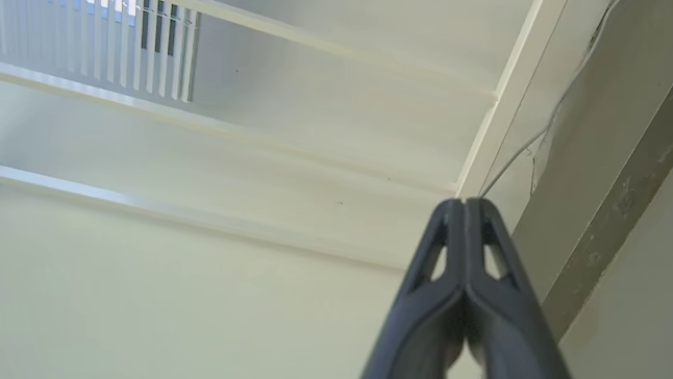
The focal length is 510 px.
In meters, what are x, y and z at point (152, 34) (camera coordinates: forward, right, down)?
(0.965, -0.315, -0.272)

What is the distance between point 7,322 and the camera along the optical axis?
3.182 ft

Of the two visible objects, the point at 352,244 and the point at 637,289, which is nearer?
the point at 637,289

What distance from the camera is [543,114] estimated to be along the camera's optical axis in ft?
3.191

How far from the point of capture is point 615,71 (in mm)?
757

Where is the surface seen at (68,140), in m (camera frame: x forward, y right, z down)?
(1.034, -0.477, -0.091)

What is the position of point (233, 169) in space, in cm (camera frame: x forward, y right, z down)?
(104.8, -19.2, -3.9)

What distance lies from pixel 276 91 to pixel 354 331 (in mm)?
494

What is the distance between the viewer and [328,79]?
102.3cm

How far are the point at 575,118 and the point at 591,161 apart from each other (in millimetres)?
127

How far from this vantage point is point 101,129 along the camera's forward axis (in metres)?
1.042

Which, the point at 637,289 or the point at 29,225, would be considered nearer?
the point at 637,289

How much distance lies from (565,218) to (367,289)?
0.412 metres

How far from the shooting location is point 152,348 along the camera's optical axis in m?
0.974

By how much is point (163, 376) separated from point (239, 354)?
0.414ft

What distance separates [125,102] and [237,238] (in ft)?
1.000

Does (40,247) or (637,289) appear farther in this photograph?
(40,247)

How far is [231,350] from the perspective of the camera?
982mm

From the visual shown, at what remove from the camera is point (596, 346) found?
0.756 m

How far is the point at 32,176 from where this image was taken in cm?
100.7

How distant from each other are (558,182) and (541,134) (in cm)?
14.7
